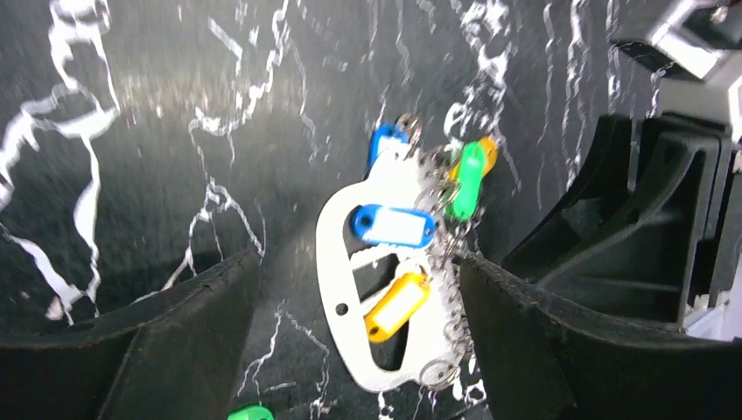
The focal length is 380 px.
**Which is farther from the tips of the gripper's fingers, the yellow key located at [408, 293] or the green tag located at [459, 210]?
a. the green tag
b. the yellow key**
a

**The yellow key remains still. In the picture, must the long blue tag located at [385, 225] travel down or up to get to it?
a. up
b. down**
b

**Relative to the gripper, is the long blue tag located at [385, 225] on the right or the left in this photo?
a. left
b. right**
b

